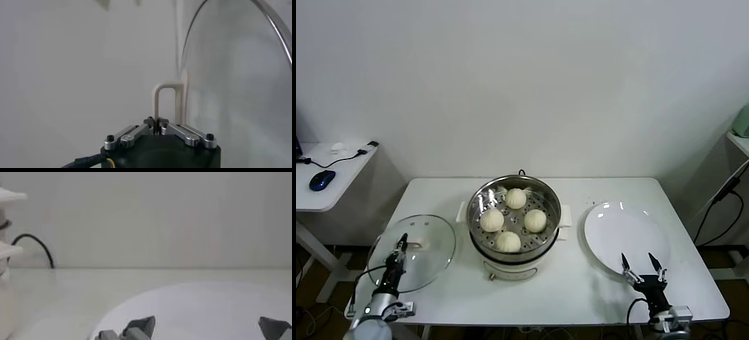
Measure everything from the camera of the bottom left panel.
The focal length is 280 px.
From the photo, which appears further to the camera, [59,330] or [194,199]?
[194,199]

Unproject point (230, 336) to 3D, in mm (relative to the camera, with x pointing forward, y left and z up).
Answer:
(361, -115, -110)

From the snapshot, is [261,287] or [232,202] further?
[232,202]

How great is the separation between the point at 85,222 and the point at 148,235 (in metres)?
0.145

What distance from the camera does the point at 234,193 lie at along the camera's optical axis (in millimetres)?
592

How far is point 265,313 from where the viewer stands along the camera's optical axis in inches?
15.48

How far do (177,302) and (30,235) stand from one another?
43.0 centimetres

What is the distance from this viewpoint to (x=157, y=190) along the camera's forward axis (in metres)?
0.620

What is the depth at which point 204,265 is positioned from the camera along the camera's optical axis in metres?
0.650

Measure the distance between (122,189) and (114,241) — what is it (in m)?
0.122

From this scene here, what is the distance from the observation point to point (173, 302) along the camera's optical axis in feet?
1.421

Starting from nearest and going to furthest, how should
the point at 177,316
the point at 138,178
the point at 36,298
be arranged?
the point at 177,316 → the point at 36,298 → the point at 138,178

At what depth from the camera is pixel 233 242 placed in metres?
0.624

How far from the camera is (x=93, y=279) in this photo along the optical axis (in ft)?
2.044

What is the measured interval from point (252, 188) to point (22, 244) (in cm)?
55.3

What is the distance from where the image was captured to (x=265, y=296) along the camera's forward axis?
1.383 feet

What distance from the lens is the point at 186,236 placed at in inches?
25.10

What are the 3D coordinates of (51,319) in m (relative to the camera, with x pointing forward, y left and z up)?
(0.451, 0.141, -0.097)

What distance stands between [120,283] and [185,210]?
21.6 cm

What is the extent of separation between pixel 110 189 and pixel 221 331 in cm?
41.1

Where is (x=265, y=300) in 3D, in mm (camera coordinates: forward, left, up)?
(415, -191, -71)

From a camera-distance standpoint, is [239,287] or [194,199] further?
[194,199]

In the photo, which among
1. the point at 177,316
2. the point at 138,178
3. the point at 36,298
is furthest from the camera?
the point at 138,178
